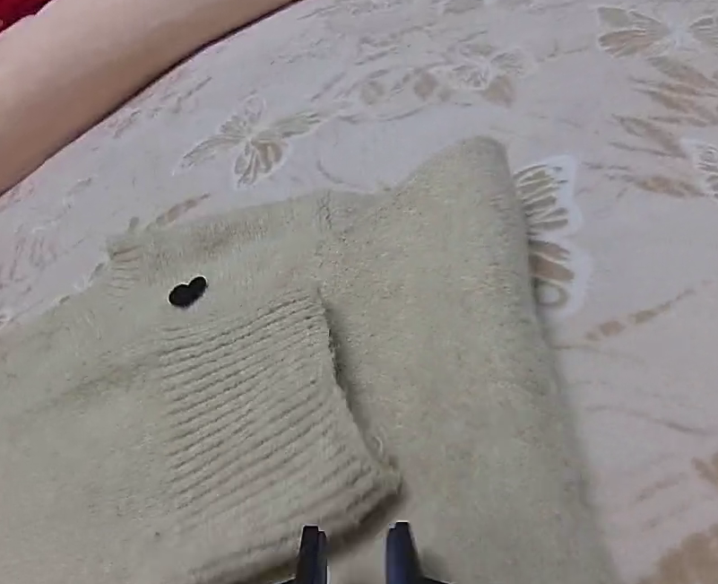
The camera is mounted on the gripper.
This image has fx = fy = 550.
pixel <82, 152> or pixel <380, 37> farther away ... pixel <82, 152>
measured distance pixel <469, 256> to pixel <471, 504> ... 0.08 meters
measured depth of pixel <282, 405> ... 0.16 meters
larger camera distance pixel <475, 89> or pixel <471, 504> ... pixel <475, 89>
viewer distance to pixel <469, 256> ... 0.17 meters
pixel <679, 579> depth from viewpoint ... 0.11 meters
